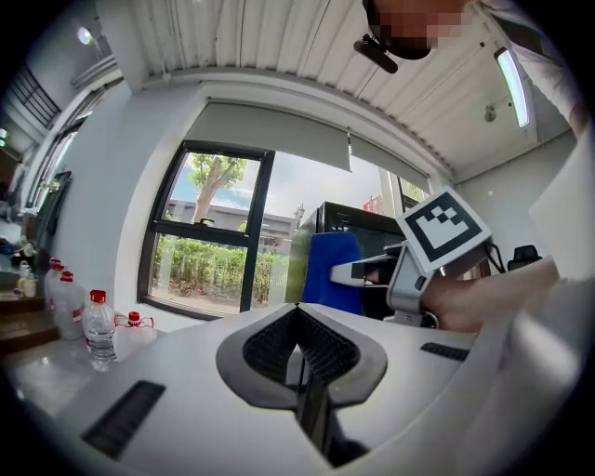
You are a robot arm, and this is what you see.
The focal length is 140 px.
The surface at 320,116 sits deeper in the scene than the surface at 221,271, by 33.6 cm.
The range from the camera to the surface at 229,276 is 106.0 cm.
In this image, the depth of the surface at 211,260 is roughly 104.6 cm.
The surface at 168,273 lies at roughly 93.9 cm from the camera.
